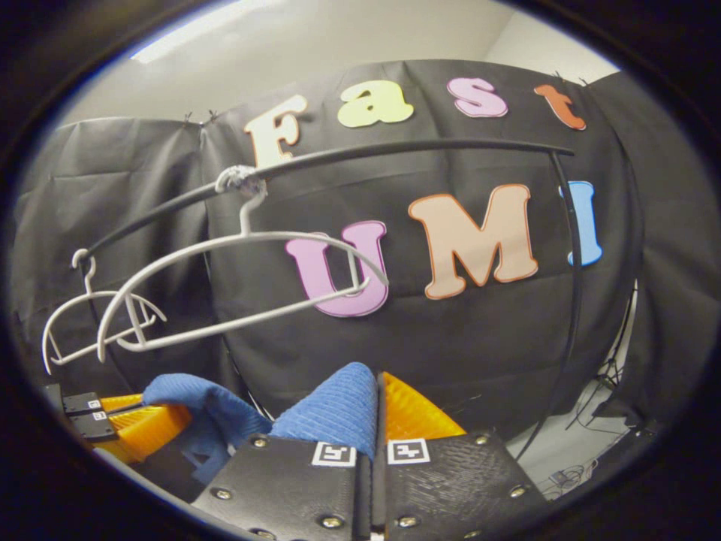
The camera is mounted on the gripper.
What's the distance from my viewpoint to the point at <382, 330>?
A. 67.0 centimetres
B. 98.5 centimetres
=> A. 67.0 centimetres
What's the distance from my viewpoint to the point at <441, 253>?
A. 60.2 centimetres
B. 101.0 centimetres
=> A. 60.2 centimetres
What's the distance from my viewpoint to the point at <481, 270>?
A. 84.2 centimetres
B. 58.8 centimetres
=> B. 58.8 centimetres
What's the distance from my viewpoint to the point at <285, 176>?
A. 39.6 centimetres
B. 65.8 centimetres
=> B. 65.8 centimetres
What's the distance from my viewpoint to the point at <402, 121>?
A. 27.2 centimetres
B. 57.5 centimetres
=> B. 57.5 centimetres
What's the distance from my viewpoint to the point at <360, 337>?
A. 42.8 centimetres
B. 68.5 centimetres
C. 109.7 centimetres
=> B. 68.5 centimetres
